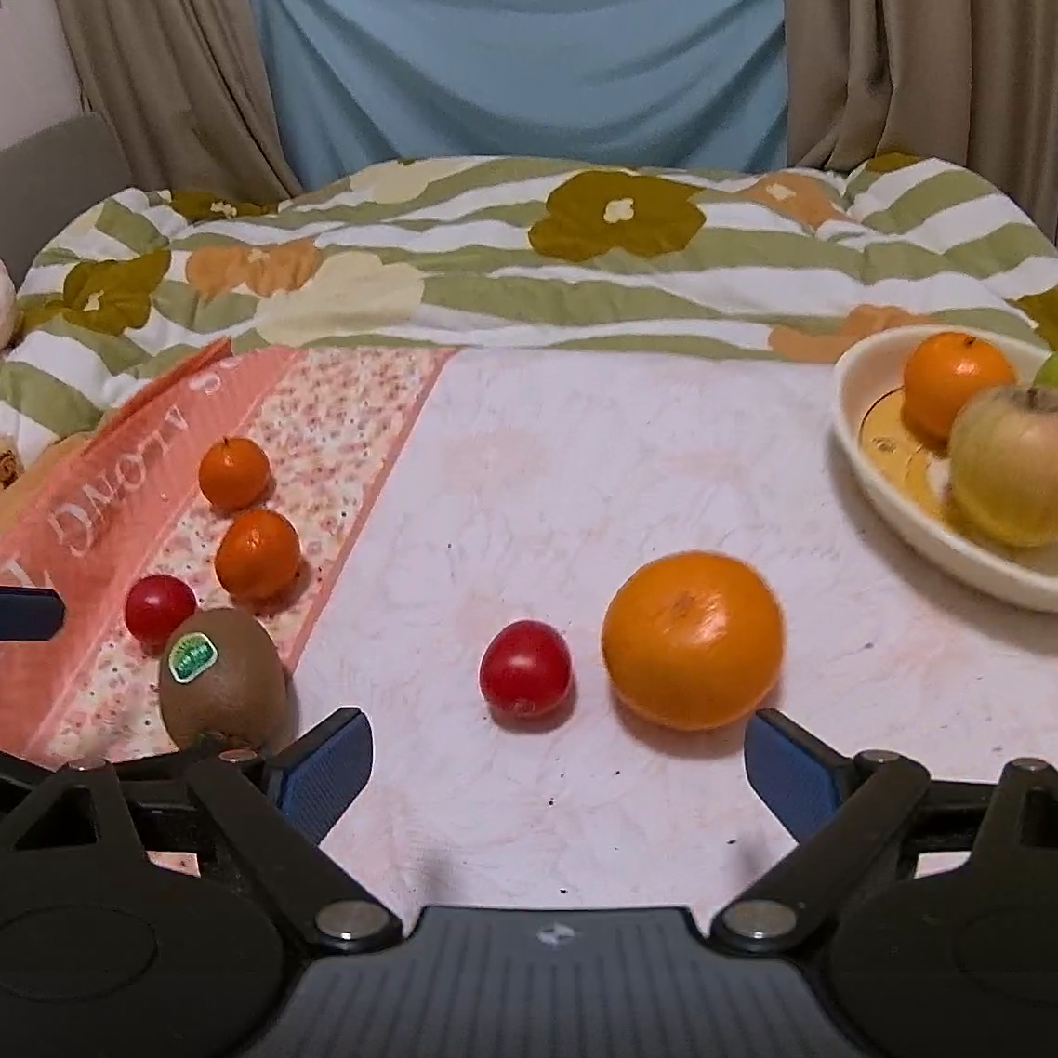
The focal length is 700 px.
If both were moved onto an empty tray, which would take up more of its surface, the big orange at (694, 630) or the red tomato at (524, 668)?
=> the big orange
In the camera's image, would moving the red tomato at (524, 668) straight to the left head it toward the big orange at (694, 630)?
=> no
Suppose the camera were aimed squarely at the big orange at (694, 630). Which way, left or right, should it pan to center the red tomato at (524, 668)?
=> left
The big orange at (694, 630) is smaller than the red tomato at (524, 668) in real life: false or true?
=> false
